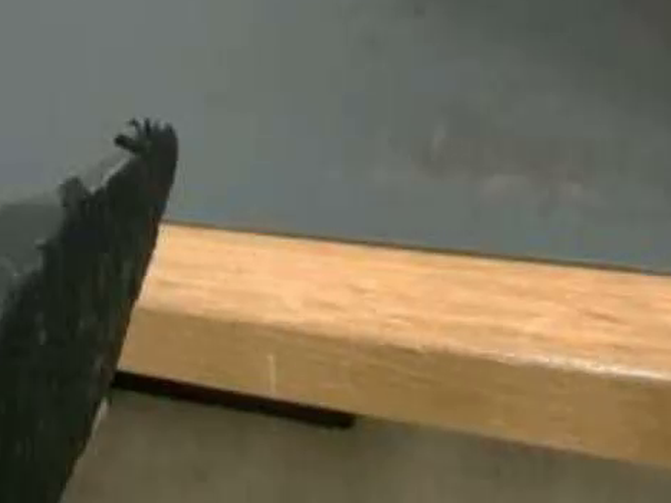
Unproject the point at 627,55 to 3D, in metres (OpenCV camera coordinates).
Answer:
(0.127, -0.064, 0.290)

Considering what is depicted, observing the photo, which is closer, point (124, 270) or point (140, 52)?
point (124, 270)

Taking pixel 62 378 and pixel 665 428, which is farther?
pixel 665 428

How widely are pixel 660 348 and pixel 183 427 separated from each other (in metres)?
1.211

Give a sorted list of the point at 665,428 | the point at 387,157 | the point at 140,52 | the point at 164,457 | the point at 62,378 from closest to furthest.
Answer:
the point at 62,378 < the point at 665,428 < the point at 387,157 < the point at 140,52 < the point at 164,457

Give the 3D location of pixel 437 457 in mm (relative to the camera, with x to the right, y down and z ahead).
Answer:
(169, 251, 1175)

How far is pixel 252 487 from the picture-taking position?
1211 millimetres

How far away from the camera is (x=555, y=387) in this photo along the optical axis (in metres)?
0.201

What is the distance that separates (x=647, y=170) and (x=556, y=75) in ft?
0.215

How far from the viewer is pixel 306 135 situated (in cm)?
29.0

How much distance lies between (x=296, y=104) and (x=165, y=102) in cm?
6.4

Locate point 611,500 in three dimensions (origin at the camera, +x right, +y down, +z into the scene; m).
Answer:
(0.418, 0.282, 1.059)

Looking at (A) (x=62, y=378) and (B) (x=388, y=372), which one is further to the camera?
(B) (x=388, y=372)

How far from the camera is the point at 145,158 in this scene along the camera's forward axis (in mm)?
118

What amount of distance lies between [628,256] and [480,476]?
972 mm

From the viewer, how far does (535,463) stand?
1126 mm

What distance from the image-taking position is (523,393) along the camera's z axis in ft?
0.674

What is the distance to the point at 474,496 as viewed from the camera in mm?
1113

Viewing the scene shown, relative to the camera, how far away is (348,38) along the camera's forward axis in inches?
13.64

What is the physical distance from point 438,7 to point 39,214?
28.8cm

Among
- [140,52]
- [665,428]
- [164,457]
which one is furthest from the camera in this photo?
[164,457]

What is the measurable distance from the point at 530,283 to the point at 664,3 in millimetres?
171

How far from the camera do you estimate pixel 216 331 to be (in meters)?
0.236
